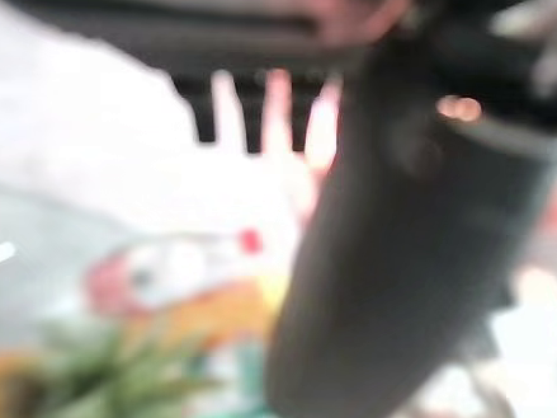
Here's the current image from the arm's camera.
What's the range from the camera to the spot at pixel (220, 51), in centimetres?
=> 6.6 centimetres
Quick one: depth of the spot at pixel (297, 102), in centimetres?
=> 11.4 centimetres
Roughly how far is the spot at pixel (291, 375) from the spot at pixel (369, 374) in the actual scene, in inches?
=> 0.8 inches
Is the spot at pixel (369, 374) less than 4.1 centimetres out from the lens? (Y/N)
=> N
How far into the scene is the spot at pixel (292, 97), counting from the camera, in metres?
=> 0.113 metres
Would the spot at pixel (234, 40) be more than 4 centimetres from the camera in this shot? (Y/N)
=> Y
